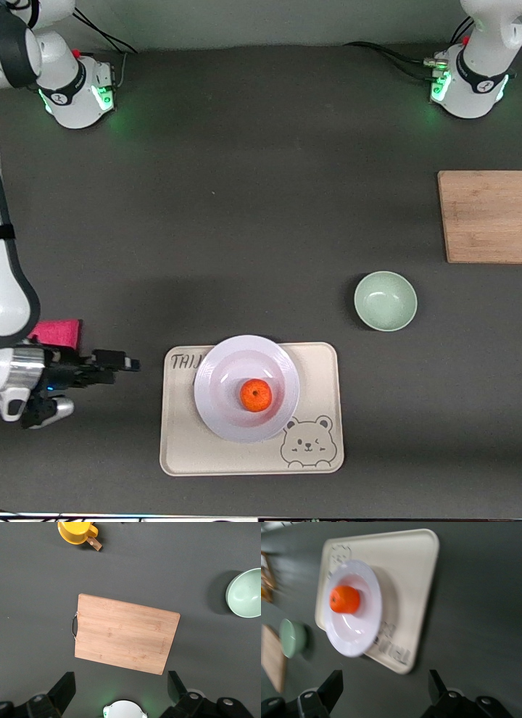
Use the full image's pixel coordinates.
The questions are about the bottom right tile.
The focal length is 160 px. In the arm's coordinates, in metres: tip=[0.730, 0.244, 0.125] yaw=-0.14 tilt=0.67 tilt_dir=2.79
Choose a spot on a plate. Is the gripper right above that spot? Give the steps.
Plate: at (373, 599)
Spot straight below the gripper: (434, 655)
Error right in the image ≈ -0.120 m
Error up in the image ≈ 0.106 m
Image right, in the arm's axes = (cos(yaw), sin(yaw)) = (cos(-0.14), sin(-0.14)) = (0.990, -0.140)
Image up, in the arm's axes = (-sin(yaw), cos(yaw)) = (0.140, 0.990)
Move = error right * image right + error up * image up = -0.120 * (0.990, -0.140) + 0.106 * (0.140, 0.990) = (-0.104, 0.122) m
Target = tip + move = (0.730, 0.244) + (-0.104, 0.122) = (0.626, 0.366) m
Length of the move = sqrt((-0.104)^2 + 0.122^2) = 0.160 m
Lined up (within 0.02 m)? 0.160 >= 0.02, so no
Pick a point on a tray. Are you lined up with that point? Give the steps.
Tray: at (412, 571)
Spot straight below the gripper: (434, 655)
Error right in the image ≈ -0.040 m
Error up in the image ≈ 0.154 m
Image right, in the arm's axes = (cos(yaw), sin(yaw)) = (cos(-0.14), sin(-0.14)) = (0.990, -0.140)
Image up, in the arm's axes = (-sin(yaw), cos(yaw)) = (0.140, 0.990)
Move = error right * image right + error up * image up = -0.040 * (0.990, -0.140) + 0.154 * (0.140, 0.990) = (-0.018, 0.158) m
Target = tip + move = (0.730, 0.244) + (-0.018, 0.158) = (0.712, 0.402) m
Length of the move = sqrt((-0.018)^2 + 0.158^2) = 0.159 m
Lined up (within 0.02 m)? 0.159 >= 0.02, so no
